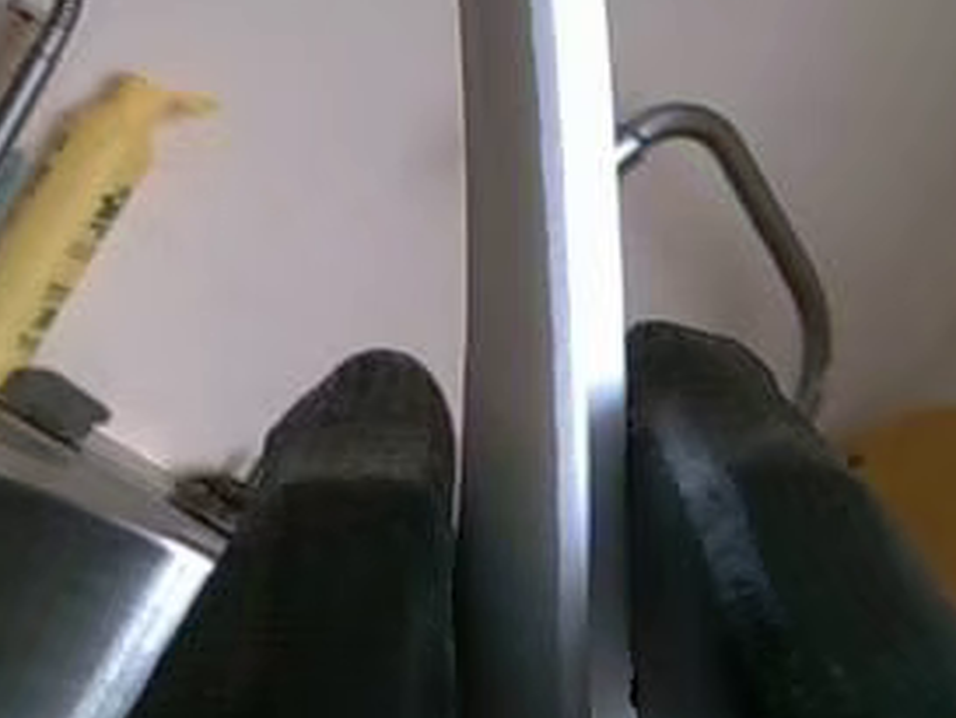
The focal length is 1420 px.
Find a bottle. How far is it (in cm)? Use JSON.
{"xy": [92, 173], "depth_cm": 74.1}
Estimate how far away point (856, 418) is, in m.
0.85
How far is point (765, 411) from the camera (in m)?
0.08
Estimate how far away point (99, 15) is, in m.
0.78
